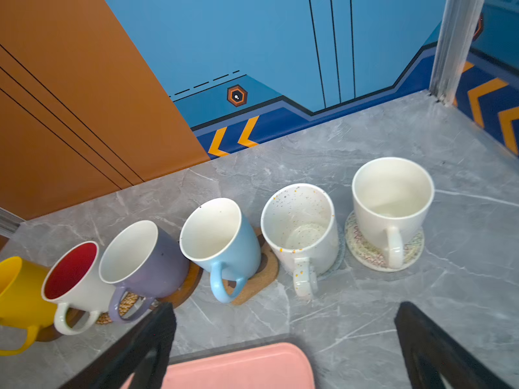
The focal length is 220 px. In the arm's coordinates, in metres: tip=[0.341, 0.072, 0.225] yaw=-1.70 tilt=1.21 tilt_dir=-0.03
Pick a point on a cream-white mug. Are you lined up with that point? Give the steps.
Cream-white mug: at (392, 184)
Spot straight below the gripper: (334, 363)
Error right in the image ≈ 0.105 m
Error up in the image ≈ 0.166 m
Image right, in the arm's axes = (cos(yaw), sin(yaw)) = (cos(-1.70), sin(-1.70)) = (-0.129, -0.992)
Image up, in the arm's axes = (-sin(yaw), cos(yaw)) = (0.992, -0.129)
Move = error right · image right + error up · image up = 0.105 · (-0.129, -0.992) + 0.166 · (0.992, -0.129) = (0.151, -0.126) m
Goal = tip + move = (0.341, 0.072) + (0.151, -0.126) = (0.492, -0.054) m
Length of the move = √(0.151² + (-0.126)²) = 0.197 m
Lined up (within 0.02 m)? 0.197 ≥ 0.02, so no
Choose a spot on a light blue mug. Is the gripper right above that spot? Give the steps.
Light blue mug: at (210, 223)
Spot straight below the gripper: (334, 363)
Error right in the image ≈ -0.146 m
Error up in the image ≈ 0.148 m
Image right, in the arm's axes = (cos(yaw), sin(yaw)) = (cos(-1.70), sin(-1.70)) = (-0.129, -0.992)
Image up, in the arm's axes = (-sin(yaw), cos(yaw)) = (0.992, -0.129)
Move = error right · image right + error up · image up = -0.146 · (-0.129, -0.992) + 0.148 · (0.992, -0.129) = (0.166, 0.126) m
Goal = tip + move = (0.341, 0.072) + (0.166, 0.126) = (0.507, 0.198) m
Length of the move = √(0.166² + 0.126²) = 0.208 m
Lined up (within 0.02 m)? 0.208 ≥ 0.02, so no
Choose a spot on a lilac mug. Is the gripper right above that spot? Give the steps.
Lilac mug: at (143, 265)
Spot straight below the gripper: (334, 363)
Error right in the image ≈ -0.224 m
Error up in the image ≈ 0.096 m
Image right, in the arm's axes = (cos(yaw), sin(yaw)) = (cos(-1.70), sin(-1.70)) = (-0.129, -0.992)
Image up, in the arm's axes = (-sin(yaw), cos(yaw)) = (0.992, -0.129)
Move = error right · image right + error up · image up = -0.224 · (-0.129, -0.992) + 0.096 · (0.992, -0.129) = (0.124, 0.210) m
Goal = tip + move = (0.341, 0.072) + (0.124, 0.210) = (0.465, 0.282) m
Length of the move = √(0.124² + 0.210²) = 0.244 m
Lined up (within 0.02 m)? 0.244 ≥ 0.02, so no
